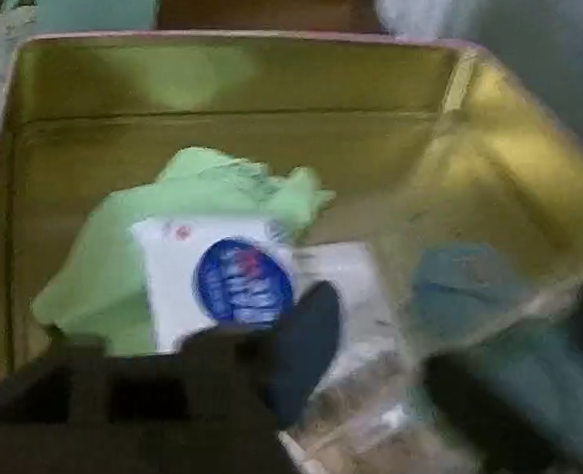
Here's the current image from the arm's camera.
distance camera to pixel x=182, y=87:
421mm
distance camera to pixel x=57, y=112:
398mm
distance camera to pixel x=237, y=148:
451mm
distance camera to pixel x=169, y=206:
374mm
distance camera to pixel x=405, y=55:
459mm
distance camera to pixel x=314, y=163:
454mm
